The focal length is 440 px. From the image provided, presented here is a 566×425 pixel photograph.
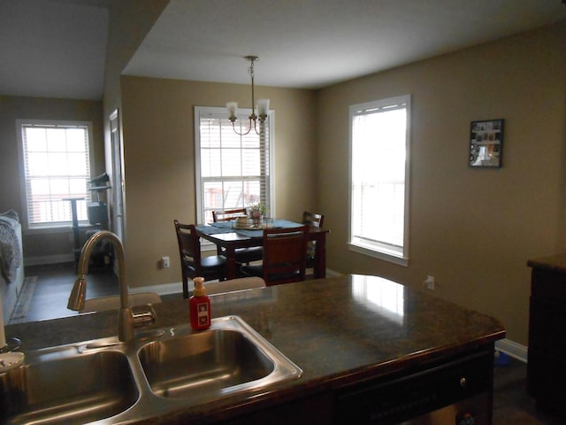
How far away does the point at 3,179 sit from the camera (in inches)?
252

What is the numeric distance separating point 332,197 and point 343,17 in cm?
282

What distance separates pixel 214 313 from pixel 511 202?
8.23ft

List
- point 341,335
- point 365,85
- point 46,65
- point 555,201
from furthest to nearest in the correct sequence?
1. point 46,65
2. point 365,85
3. point 555,201
4. point 341,335

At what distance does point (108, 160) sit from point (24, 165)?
48.8 inches

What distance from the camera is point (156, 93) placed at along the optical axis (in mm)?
4734

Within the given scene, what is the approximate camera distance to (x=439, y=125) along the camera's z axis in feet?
12.4

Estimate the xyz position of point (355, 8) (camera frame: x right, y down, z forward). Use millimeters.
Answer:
(433, -1210, 2623)

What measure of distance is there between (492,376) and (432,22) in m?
2.27

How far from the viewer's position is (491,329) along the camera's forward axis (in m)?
1.48

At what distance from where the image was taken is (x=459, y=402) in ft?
4.62

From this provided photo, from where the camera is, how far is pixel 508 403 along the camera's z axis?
2672 mm

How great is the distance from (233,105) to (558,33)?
2576 mm

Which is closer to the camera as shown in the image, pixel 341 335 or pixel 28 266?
pixel 341 335

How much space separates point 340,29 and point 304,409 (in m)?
2.60

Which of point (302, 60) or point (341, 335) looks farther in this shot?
point (302, 60)

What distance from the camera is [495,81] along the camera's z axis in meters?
3.29

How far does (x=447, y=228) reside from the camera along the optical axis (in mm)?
3777

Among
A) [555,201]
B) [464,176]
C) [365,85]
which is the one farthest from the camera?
[365,85]

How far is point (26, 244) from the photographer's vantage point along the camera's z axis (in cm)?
664

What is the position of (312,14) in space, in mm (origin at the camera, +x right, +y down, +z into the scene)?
(183, -1223, 2734)

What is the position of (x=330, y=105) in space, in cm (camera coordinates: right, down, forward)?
(57, -128, 532)

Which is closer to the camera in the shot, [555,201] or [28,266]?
[555,201]
